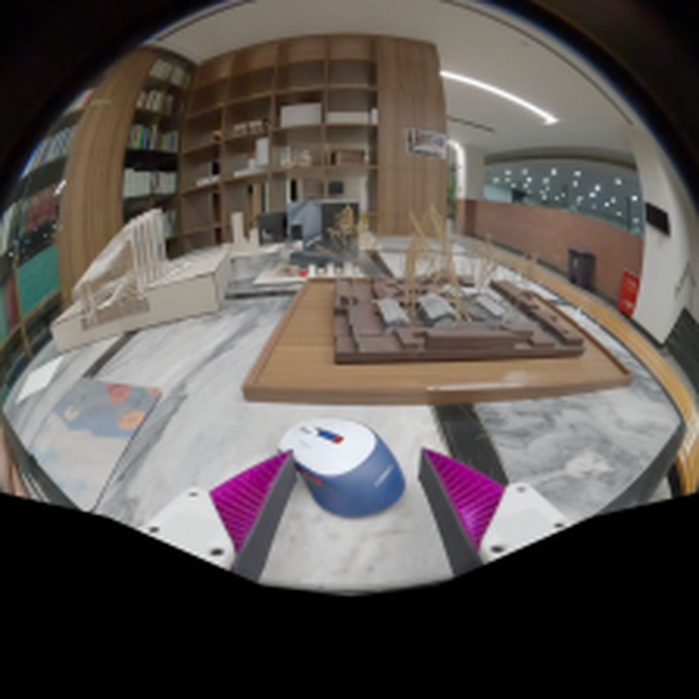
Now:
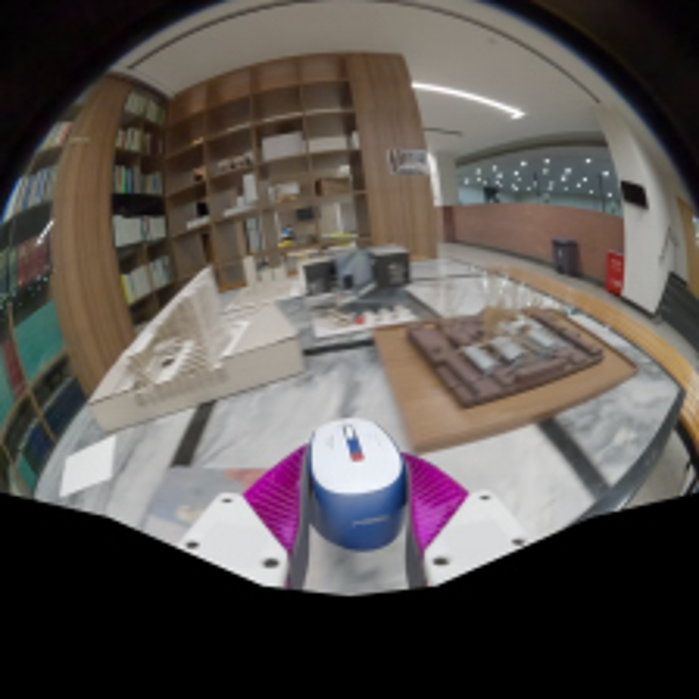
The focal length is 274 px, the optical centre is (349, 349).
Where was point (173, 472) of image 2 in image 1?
[80, 382]
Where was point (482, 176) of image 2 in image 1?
[511, 177]
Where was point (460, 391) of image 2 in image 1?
[340, 342]
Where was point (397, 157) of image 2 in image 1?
[415, 137]
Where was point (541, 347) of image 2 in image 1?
[488, 316]
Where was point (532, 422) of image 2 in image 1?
[429, 403]
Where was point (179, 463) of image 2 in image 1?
[88, 375]
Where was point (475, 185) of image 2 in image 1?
[504, 186]
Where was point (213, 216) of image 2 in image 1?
[223, 176]
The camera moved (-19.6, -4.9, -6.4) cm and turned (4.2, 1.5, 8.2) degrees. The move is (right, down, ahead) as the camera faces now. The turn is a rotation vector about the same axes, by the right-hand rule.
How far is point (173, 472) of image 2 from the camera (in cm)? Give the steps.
Same point in image 1: (80, 382)
Lens distortion: too large to triangulate
Depth: about 33.3 cm
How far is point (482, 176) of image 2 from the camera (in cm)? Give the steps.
Same point in image 1: (511, 177)
Lens distortion: too large to triangulate
Depth: about 636.5 cm
